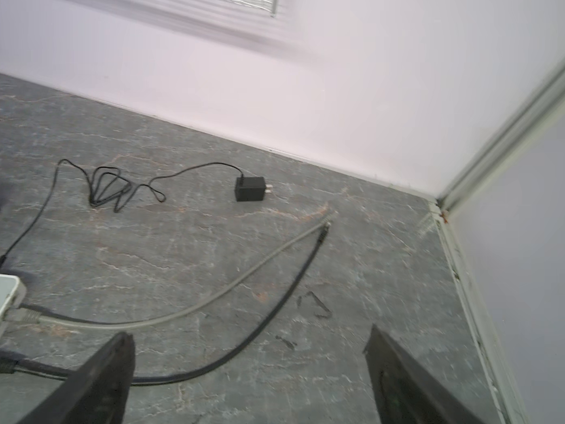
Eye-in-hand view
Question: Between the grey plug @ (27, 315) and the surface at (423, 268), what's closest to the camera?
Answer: The grey plug @ (27, 315)

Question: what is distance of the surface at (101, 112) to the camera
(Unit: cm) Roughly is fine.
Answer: ~52 centimetres

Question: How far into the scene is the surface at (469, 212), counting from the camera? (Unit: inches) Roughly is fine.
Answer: ~24 inches

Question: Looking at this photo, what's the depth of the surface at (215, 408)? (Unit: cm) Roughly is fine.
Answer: ~29 centimetres

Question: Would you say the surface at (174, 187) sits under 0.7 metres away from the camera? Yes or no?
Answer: Yes

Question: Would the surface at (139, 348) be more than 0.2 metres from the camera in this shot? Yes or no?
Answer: Yes

